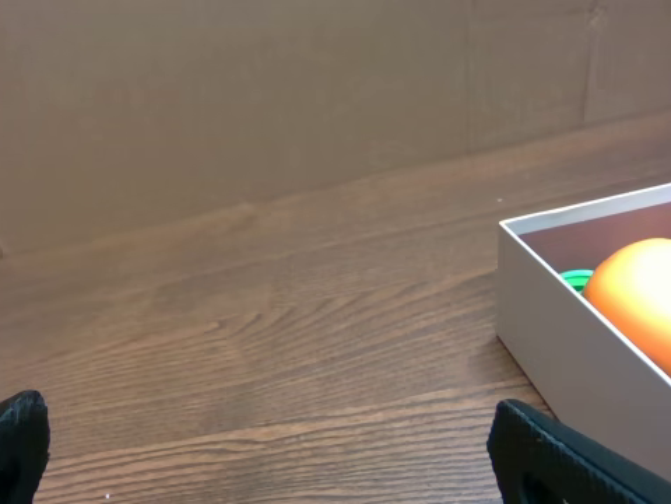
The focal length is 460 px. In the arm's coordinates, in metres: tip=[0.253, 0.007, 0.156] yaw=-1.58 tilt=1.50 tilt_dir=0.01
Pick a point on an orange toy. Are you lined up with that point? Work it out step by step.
Orange toy: at (652, 289)
Where the gripper would land if lowered straight down: below the image
Error right in the image ≈ 0.165 m
Error up in the image ≈ 0.110 m
Image right, in the arm's axes = (cos(yaw), sin(yaw)) = (cos(-1.58), sin(-1.58)) = (-0.009, -1.000)
Image up, in the arm's axes = (-sin(yaw), cos(yaw)) = (1.000, -0.009)
Move = error right · image right + error up · image up = 0.165 · (-0.009, -1.000) + 0.110 · (1.000, -0.009) = (0.109, -0.166) m
Target = tip + move = (0.253, 0.007) + (0.109, -0.166) = (0.362, -0.159) m
Length of the move = √(0.109² + (-0.166)²) = 0.199 m
Lined up (within 0.02 m)? 0.199 ≥ 0.02, so no
